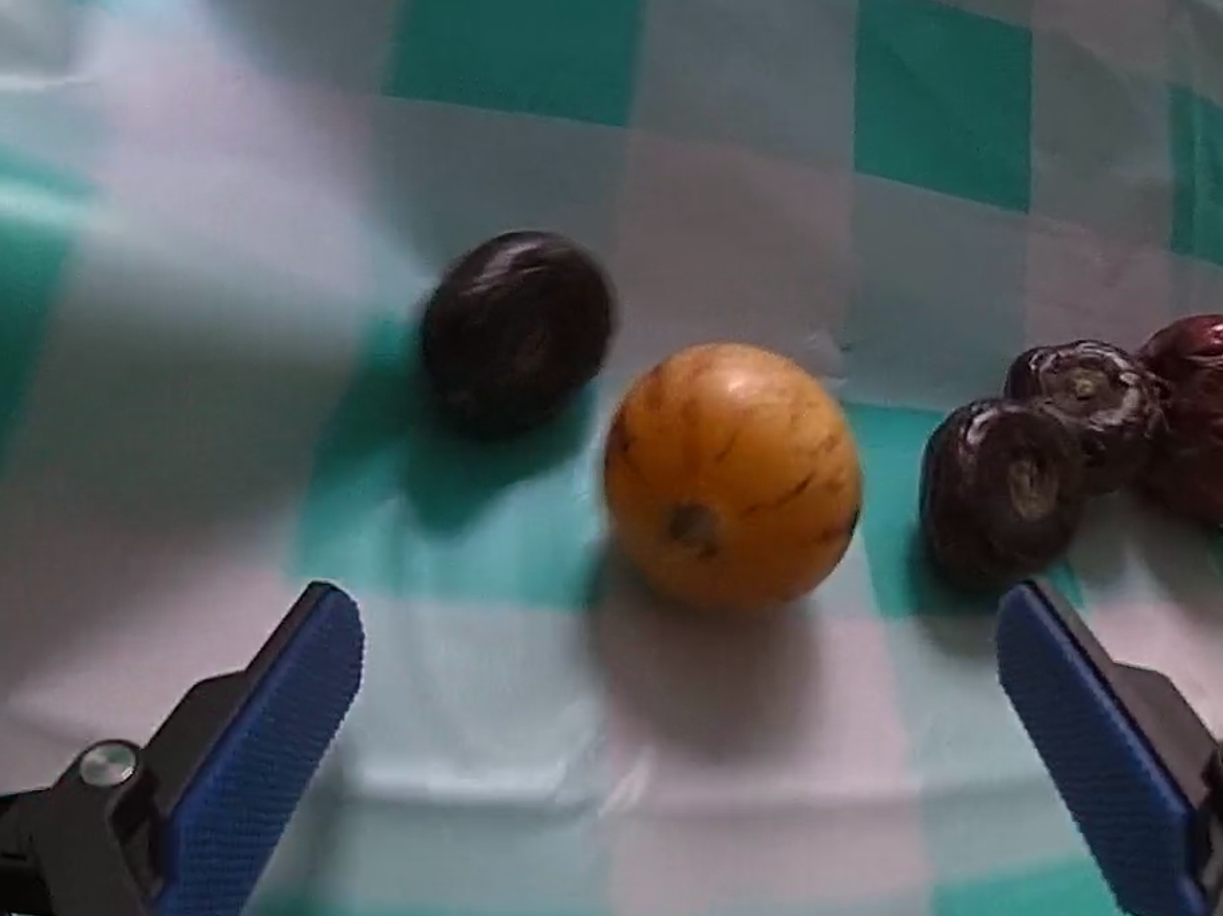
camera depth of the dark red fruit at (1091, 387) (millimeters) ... 187
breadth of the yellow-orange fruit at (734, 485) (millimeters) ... 43
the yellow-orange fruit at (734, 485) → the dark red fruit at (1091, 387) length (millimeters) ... 110
